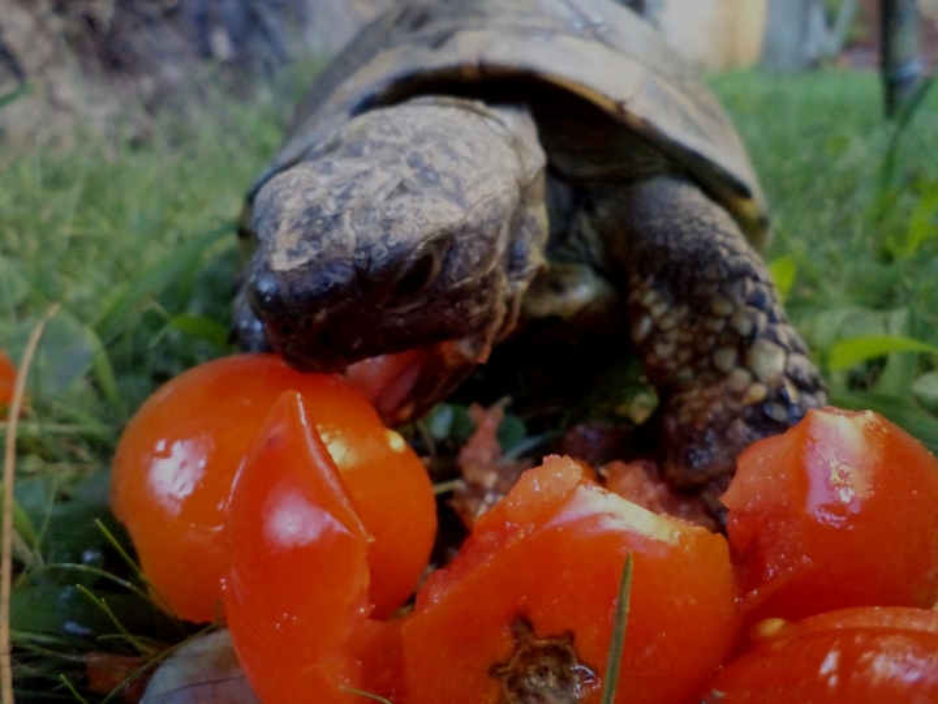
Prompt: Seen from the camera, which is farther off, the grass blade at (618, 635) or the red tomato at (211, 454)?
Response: the red tomato

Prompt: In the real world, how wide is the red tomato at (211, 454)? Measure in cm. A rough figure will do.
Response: 4 centimetres

